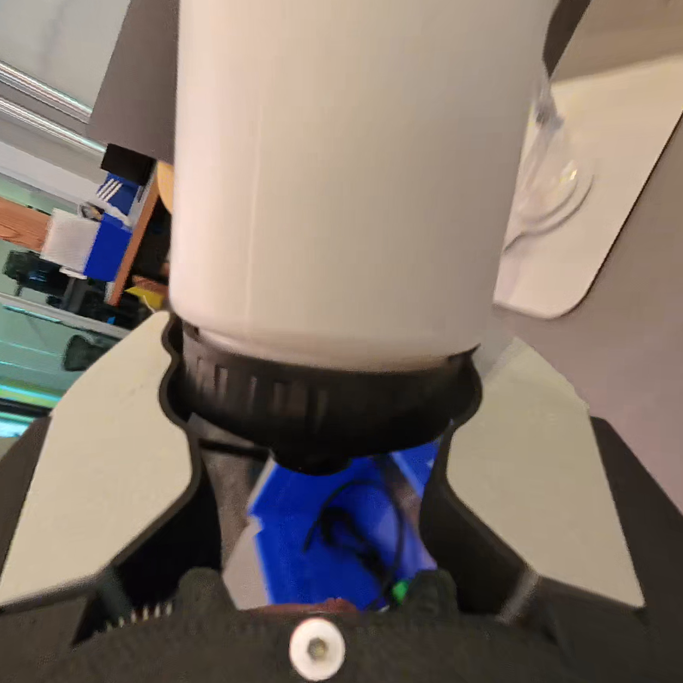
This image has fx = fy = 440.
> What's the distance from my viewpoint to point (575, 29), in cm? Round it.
47
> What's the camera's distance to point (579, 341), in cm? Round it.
37
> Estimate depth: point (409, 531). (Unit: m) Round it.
0.44
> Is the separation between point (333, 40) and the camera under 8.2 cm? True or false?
true
